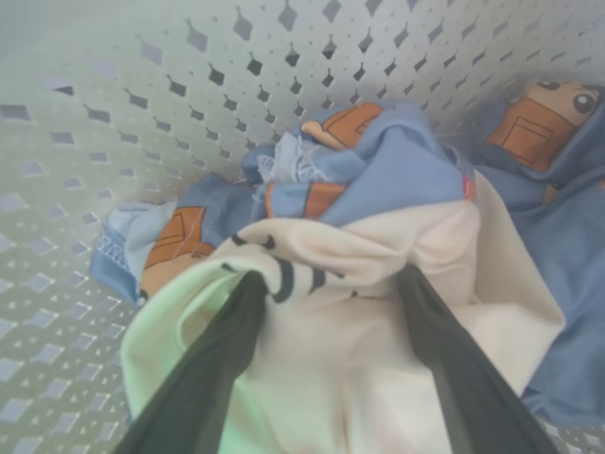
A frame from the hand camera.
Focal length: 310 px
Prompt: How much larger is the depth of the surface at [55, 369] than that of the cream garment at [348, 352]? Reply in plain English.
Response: Depth-wise, the surface at [55, 369] exceeds the cream garment at [348, 352] by 2 cm.

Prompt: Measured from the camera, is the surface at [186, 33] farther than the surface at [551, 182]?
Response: no

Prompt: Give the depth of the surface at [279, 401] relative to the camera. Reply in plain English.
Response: The surface at [279, 401] is at a depth of 9 cm.

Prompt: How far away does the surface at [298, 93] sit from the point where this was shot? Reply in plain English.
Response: From the lens, the surface at [298, 93] is about 12 cm away.

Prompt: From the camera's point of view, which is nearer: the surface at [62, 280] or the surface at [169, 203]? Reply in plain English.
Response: Of the surface at [62, 280] and the surface at [169, 203], the camera is closer to the surface at [62, 280].

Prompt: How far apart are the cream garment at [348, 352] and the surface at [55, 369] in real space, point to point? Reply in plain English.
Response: The surface at [55, 369] lies at a distance from the cream garment at [348, 352] of about 10 cm.

